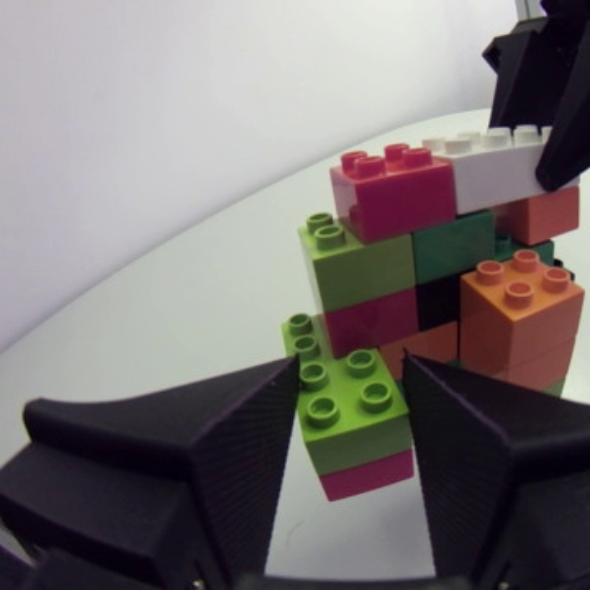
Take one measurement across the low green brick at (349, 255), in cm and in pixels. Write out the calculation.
Real size: about 3.1 cm
Endpoints: (309, 266), (410, 239)
Size in pixels = sqrt((410 - 309)^2 + (266 - 239)^2) = 105 px
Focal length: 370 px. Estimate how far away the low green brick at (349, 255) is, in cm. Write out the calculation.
Depth = focal length * real size / size in pixels = 370 * 3.1 / 105 = 10.9 cm
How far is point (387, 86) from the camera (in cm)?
80.7
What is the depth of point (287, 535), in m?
0.19
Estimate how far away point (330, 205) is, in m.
0.55
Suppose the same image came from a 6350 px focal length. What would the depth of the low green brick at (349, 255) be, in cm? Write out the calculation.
Depth = focal length * real size / size in pixels = 6350 * 3.1 / 105 = 187.5 cm
